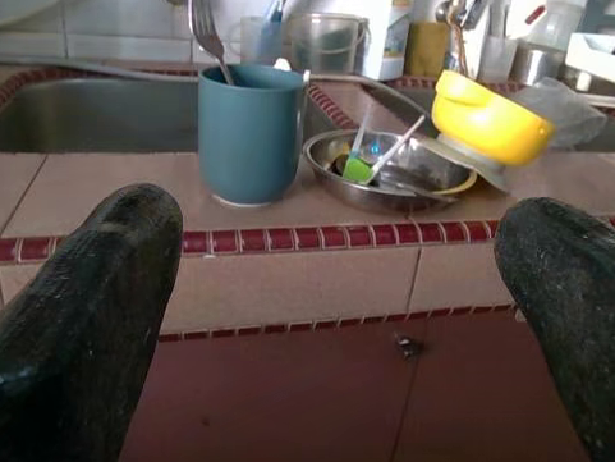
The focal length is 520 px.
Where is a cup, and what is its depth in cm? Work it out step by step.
Position in the image: (251, 132)
Edge pixels: (199, 132), (301, 136)
Size in the image = √((301 - 199)² + (136 - 132)²) = 102 px
Actual size ≈ 7.5 cm
Distance = focal length · actual size / size in the image = 520 · 7.5 / 102 = 38.2 cm
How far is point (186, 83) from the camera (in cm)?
76.0
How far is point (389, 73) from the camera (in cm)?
83.4
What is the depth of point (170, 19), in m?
0.804
